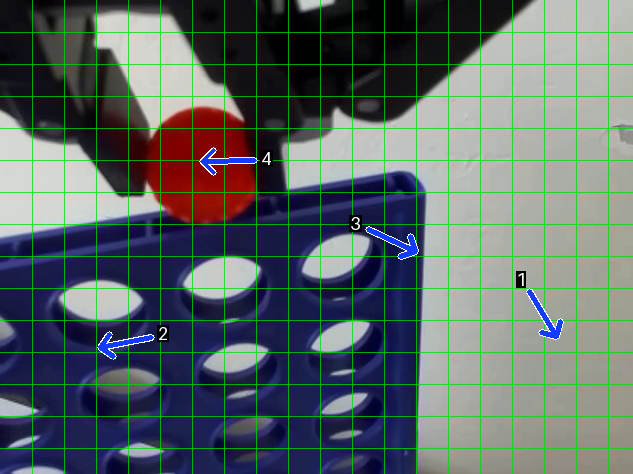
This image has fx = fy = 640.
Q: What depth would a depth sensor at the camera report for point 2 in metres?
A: 0.181 m
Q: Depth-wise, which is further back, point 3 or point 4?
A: Point 3
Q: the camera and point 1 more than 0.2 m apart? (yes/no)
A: Yes
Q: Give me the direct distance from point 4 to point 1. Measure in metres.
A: 0.234 m
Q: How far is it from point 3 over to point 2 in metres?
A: 0.095 m
